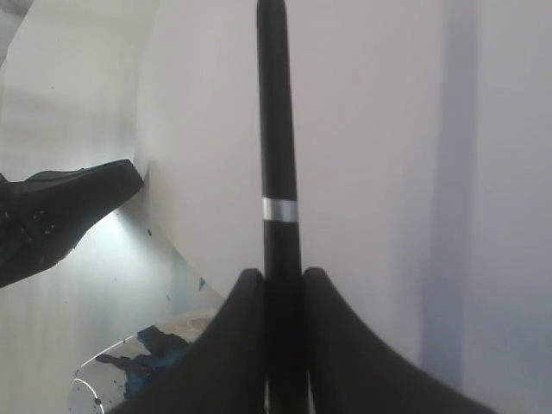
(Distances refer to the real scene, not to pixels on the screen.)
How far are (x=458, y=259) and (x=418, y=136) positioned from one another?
3.8 centimetres

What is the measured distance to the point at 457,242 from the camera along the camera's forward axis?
118mm

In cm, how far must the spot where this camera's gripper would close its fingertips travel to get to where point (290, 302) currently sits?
1.7

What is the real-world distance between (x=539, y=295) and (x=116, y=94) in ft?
1.10

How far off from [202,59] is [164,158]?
68 millimetres

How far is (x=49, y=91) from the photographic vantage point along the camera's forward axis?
0.57 meters

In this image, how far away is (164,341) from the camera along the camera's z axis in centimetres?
21.7

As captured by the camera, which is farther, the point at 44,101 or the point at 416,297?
the point at 44,101

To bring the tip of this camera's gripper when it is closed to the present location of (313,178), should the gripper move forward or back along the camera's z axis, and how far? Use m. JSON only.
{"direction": "forward", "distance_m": 0.044}

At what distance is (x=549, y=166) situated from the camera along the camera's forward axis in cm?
10.2

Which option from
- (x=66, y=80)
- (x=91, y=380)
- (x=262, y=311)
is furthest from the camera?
(x=66, y=80)

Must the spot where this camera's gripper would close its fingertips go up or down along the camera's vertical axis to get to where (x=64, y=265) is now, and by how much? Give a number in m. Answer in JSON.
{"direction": "down", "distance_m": 0.043}

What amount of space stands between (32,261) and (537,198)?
284mm

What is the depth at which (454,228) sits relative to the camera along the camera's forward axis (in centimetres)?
11.9

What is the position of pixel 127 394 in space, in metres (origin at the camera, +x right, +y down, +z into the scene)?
(-0.091, 0.126, 0.264)

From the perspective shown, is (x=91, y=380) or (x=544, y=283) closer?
(x=544, y=283)

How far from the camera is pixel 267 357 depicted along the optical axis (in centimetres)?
10.2

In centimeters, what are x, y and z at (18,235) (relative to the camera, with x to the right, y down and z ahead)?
(-16.1, 3.0, 27.0)

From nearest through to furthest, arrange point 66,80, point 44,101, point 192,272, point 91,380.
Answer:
point 192,272
point 91,380
point 66,80
point 44,101

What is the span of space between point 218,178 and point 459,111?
0.13 m

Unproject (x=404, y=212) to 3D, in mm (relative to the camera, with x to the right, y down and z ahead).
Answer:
(40, 7, 131)

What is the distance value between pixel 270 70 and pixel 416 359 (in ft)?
0.31

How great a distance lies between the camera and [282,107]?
0.12m

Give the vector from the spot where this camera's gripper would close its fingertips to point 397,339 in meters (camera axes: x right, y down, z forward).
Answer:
(0.035, 0.012, 0.009)

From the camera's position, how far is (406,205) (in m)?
0.13

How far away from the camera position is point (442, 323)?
0.12 meters

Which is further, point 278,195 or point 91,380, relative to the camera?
point 91,380
